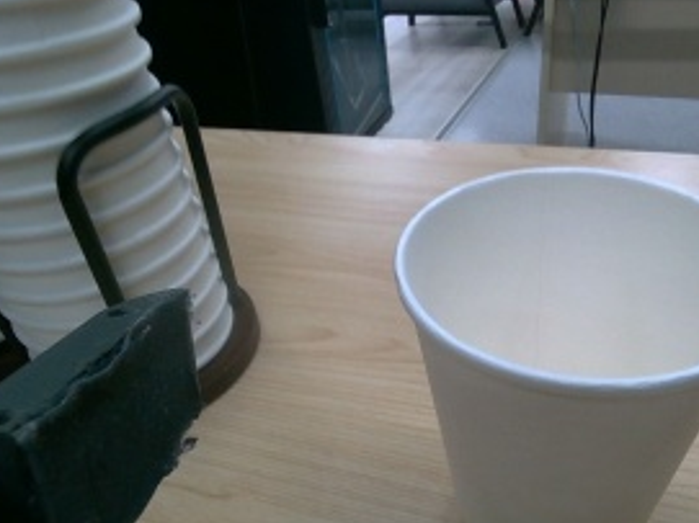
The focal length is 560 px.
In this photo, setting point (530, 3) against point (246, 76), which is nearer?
point (246, 76)

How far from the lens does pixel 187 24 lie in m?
1.454

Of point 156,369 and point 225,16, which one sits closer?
point 156,369

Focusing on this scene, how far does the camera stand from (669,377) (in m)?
0.097

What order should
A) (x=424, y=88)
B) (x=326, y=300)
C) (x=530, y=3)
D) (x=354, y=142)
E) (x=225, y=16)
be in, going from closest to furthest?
(x=326, y=300), (x=354, y=142), (x=225, y=16), (x=424, y=88), (x=530, y=3)

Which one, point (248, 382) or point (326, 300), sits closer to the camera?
point (248, 382)

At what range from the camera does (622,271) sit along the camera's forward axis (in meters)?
0.160

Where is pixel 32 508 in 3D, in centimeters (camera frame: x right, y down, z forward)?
(-3.0, 2.4, 5.7)

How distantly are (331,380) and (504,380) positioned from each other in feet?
0.536

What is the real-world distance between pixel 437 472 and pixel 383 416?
0.037 m

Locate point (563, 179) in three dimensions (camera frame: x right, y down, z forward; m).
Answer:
(0.064, -0.025, 0.161)

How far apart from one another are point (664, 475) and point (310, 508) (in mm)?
126

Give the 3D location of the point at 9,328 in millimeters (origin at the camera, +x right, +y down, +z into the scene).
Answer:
(-144, 29, 258)

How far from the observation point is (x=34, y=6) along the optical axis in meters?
0.172

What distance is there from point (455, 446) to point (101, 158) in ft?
0.484

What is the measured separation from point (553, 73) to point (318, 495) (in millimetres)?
1483

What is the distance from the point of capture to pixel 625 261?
15.8 centimetres

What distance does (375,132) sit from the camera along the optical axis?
205.5 centimetres

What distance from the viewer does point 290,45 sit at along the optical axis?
59.59 inches

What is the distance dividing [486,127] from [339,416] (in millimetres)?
2114

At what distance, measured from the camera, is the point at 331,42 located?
1.671 metres

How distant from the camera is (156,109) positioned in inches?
8.12

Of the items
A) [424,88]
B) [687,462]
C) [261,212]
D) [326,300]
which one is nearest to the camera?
[687,462]
